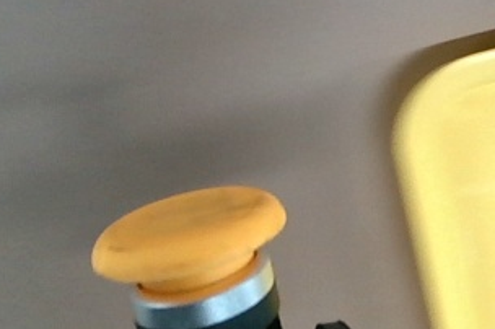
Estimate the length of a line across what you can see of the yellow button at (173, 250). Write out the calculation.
True span ≈ 4.0 cm
Endpoints: (100, 275), (285, 213)
Apparent span = sqrt((285 - 100)^2 + (275 - 213)^2) = 195 px
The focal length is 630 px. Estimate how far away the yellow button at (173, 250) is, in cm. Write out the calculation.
Depth = focal length * true span / apparent span = 630 * 4.0 / 195 = 12.9 cm
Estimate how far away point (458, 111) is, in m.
0.290
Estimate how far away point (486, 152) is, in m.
0.299
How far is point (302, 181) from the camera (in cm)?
30.3
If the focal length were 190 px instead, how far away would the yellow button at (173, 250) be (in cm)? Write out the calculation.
Depth = focal length * true span / apparent span = 190 * 4.0 / 195 = 3.9 cm
